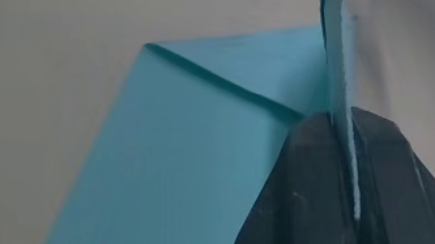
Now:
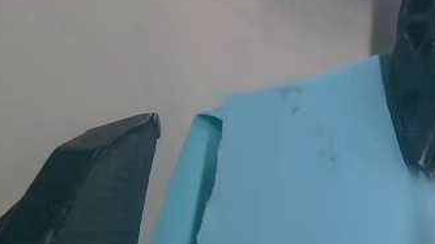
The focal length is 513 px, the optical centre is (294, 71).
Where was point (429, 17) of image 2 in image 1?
moved
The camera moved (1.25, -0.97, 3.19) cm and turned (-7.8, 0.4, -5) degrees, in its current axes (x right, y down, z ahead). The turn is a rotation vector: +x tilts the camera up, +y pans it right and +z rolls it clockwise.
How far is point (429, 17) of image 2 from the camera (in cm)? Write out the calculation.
Match in image 1: it moved, so can't triangulate
Estimated depth ~ 13.9 cm
